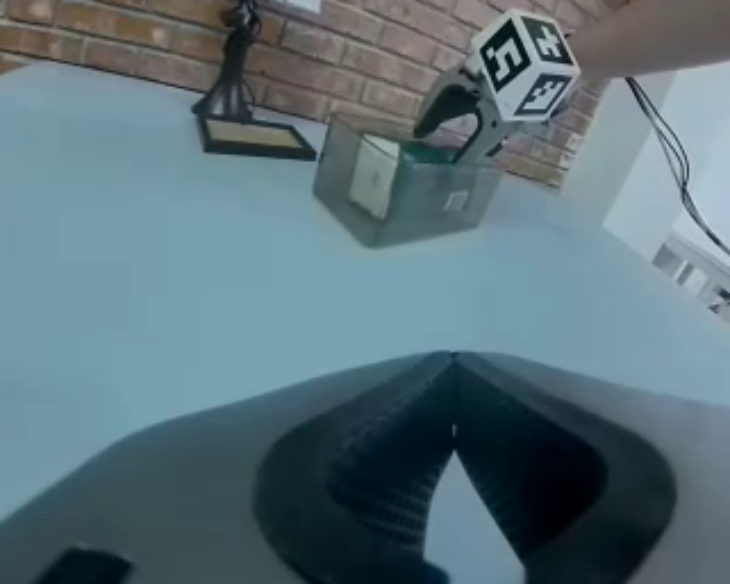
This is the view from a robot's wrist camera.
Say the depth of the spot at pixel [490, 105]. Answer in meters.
0.296 meters
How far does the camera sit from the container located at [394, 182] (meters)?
0.294 meters
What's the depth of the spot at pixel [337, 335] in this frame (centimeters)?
25.6 centimeters
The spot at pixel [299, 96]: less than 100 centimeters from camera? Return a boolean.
true
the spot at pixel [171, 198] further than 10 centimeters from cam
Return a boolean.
true
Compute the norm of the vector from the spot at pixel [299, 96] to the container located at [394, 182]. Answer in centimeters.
43.2 centimeters
